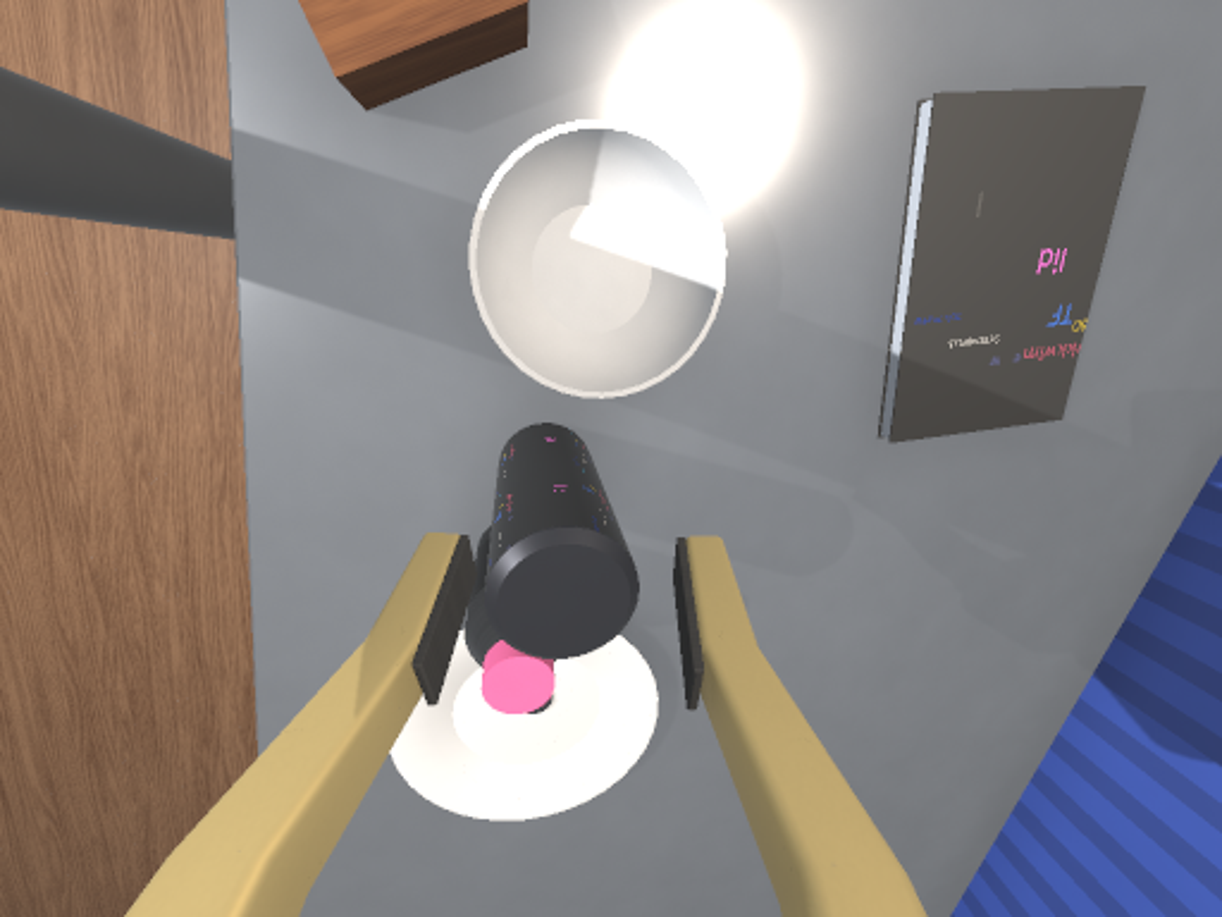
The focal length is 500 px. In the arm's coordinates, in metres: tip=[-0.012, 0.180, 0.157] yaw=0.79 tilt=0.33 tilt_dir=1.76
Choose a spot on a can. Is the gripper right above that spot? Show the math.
Can: pixel (554, 550)
Where the gripper would land: (541, 390)
Gap right in the image ≈ -0.002 m
Gap up in the image ≈ -0.023 m
Image right, in the arm's axes = (cos(yaw), sin(yaw)) = (cos(0.79), sin(0.79)) = (0.704, 0.710)
Image up, in the arm's axes = (-sin(yaw), cos(yaw)) = (-0.710, 0.704)
Move = gap right × image right + gap up × image up = -0.002 × (0.704, 0.710) + (-0.023) × (-0.710, 0.704) = (0.015, -0.018) m
New position = tip + move = (-0.012, 0.180) + (0.015, -0.018) = (0.003, 0.162) m
Distance to move = √(0.015² + (-0.018)²) = 0.023 m
Lined up (within 0.02 m)? 0.023 ≥ 0.02, so no
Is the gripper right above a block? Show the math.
Block: pixel (411, 41)
Where the gripper would land: (541, 390)
Gap right in the image ≈ -0.043 m
Gap up in the image ≈ 0.140 m
Image right, in the arm's axes = (cos(yaw), sin(yaw)) = (cos(0.79), sin(0.79)) = (0.704, 0.710)
Image up, in the arm's axes = (-sin(yaw), cos(yaw)) = (-0.710, 0.704)
Move = gap right × image right + gap up × image up = -0.043 × (0.704, 0.710) + 0.140 × (-0.710, 0.704) = (-0.130, 0.068) m
New position = tip + move = (-0.012, 0.180) + (-0.130, 0.068) = (-0.142, 0.248) m
Distance to move = √((-0.130)² + 0.068²) = 0.147 m
Lined up (within 0.02 m)? 0.147 ≥ 0.02, so no
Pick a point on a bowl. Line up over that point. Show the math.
Bowl: pixel (597, 259)
Where the gripper would land: (541, 390)
Gap right in the image ≈ 0.031 m
Gap up in the image ≈ 0.068 m
Image right, in the arm's axes = (cos(yaw), sin(yaw)) = (cos(0.79), sin(0.79)) = (0.704, 0.710)
Image up, in the arm's axes = (-sin(yaw), cos(yaw)) = (-0.710, 0.704)
Move = gap right × image right + gap up × image up = 0.031 × (0.704, 0.710) + 0.068 × (-0.710, 0.704) = (-0.026, 0.070) m
New position = tip + move = (-0.012, 0.180) + (-0.026, 0.070) = (-0.038, 0.250) m
Distance to move = √((-0.026)² + 0.070²) = 0.075 m
Lined up before the move (within 0.02 m)? 0.075 ≥ 0.02, so no
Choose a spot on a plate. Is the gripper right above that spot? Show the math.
Plate: pixel (531, 748)
Where the gripper would land: (541, 390)
Gap right in the image ≈ -0.018 m
Gap up in the image ≈ -0.257 m
Image right, in the arm's axes = (cos(yaw), sin(yaw)) = (cos(0.79), sin(0.79)) = (0.704, 0.710)
Image up, in the arm's axes = (-sin(yaw), cos(yaw)) = (-0.710, 0.704)
Move = gap right × image right + gap up × image up = -0.018 × (0.704, 0.710) + (-0.257) × (-0.710, 0.704) = (0.170, -0.194) m
New position = tip + move = (-0.012, 0.180) + (0.170, -0.194) = (0.158, -0.014) m
Distance to move = √(0.170² + (-0.194)²) = 0.258 m
Lined up (within 0.02 m)? 0.258 ≥ 0.02, so no
